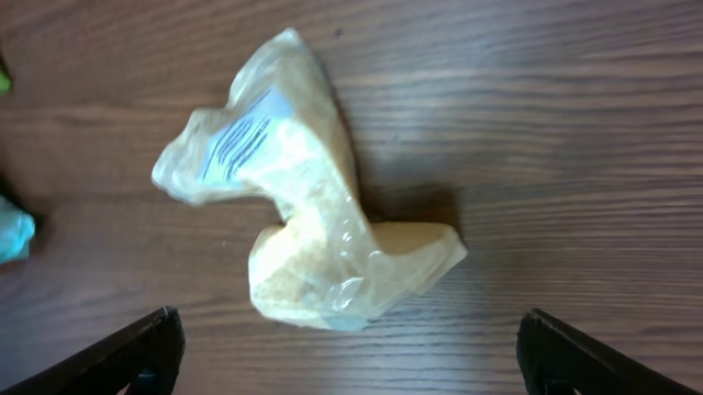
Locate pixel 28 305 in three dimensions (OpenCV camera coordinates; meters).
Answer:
(-0.322, 0.110, 0.355)

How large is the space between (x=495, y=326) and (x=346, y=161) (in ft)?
0.506

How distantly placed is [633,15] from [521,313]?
0.617ft

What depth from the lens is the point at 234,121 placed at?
0.209m

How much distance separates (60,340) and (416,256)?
1.242 feet

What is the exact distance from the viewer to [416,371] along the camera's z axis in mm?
268

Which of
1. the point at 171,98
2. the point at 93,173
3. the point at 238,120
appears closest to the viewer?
the point at 238,120

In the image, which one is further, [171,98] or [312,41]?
[171,98]

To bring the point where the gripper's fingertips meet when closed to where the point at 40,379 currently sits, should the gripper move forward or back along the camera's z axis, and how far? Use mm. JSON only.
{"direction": "back", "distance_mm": 36}

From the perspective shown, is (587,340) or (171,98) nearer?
(587,340)

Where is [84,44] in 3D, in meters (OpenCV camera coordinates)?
(-0.208, -0.120, 0.278)

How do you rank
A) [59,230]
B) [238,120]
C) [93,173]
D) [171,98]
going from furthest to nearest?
[59,230], [93,173], [171,98], [238,120]

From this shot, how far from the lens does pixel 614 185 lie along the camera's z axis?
211 millimetres

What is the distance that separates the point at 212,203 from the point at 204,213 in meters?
0.012

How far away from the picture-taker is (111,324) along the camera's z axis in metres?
0.333

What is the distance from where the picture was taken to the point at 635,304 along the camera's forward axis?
222 millimetres

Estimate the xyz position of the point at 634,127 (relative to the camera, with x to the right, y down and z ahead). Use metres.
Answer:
(0.165, -0.039, 0.203)

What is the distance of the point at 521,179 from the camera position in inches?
8.78

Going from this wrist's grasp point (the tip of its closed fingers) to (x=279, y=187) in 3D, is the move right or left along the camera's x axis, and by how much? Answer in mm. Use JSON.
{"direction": "left", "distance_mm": 40}

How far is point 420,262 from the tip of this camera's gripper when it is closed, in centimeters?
11.6

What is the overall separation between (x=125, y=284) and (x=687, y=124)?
0.426m

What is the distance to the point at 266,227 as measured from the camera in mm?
272

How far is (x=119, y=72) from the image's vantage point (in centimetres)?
27.6

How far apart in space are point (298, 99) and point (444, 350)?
0.665ft

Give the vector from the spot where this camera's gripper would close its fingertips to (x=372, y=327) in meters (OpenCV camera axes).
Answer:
(0.019, 0.065, 0.174)

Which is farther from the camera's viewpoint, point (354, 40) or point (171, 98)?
point (171, 98)

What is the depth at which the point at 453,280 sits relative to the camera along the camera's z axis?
247mm
